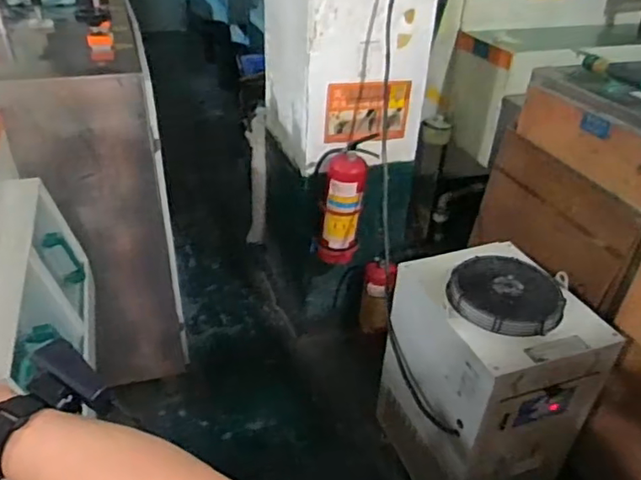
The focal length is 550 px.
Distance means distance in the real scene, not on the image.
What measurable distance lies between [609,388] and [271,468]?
3.981ft

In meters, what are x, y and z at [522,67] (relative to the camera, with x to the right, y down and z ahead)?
(0.666, -0.564, 1.893)

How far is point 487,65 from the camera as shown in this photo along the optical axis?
6.662 feet

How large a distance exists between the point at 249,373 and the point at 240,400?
0.369ft

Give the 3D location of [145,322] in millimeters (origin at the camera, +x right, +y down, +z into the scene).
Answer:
(-640, 303, 1979)

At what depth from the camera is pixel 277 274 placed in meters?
2.859

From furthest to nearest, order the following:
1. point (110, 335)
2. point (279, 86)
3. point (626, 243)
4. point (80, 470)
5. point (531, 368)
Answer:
1. point (279, 86)
2. point (110, 335)
3. point (626, 243)
4. point (531, 368)
5. point (80, 470)

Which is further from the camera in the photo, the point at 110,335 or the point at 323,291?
the point at 323,291

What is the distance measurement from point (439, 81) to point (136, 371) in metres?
1.599

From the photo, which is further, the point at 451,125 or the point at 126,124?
the point at 451,125

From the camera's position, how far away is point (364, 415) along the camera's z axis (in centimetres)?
206.3

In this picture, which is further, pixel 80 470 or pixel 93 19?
pixel 93 19

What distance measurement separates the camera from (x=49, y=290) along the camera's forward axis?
1.204 metres

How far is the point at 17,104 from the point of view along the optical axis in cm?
141.3

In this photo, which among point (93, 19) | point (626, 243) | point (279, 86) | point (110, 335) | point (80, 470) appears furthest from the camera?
point (279, 86)

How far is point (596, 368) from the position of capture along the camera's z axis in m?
1.423

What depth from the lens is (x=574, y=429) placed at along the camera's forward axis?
61.18 inches

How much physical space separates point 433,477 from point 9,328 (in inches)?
52.74

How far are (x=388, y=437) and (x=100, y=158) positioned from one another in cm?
129.1

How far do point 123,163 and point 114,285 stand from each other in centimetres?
46.9

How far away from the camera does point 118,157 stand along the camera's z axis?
162.6 cm

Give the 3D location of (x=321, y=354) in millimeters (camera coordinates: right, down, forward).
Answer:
(0, 466, 2213)

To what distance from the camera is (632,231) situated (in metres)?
1.440
